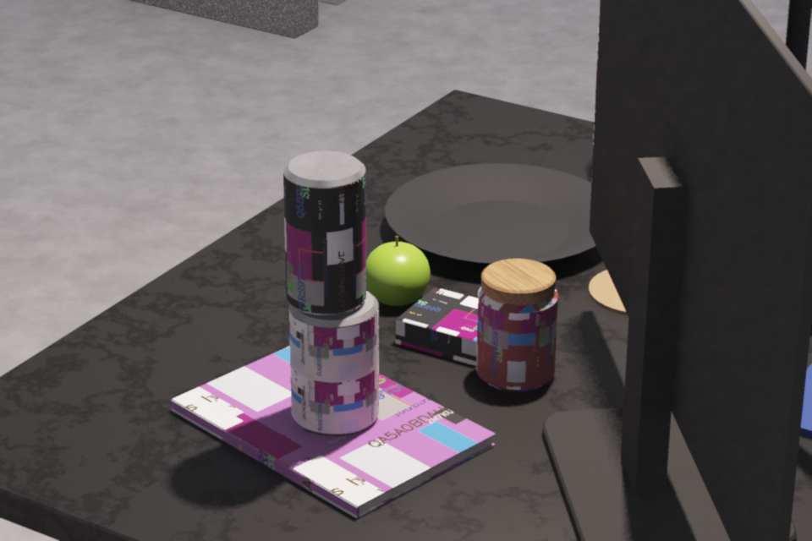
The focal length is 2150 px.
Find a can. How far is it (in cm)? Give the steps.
Location: (335, 369)
Edges: (290, 363), (378, 363)
Apparent size = 378 - 290 = 88 px
True size: about 7.3 cm
Distance from the camera = focal length * true size / apparent size = 2150 * 7.3 / 88 = 178.4 cm
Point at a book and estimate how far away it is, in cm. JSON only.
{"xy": [334, 463], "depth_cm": 175.8}
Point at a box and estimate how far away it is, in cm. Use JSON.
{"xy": [441, 325], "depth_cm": 193.8}
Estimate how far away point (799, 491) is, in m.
1.745
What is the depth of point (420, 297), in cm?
204.3
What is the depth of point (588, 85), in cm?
436.4
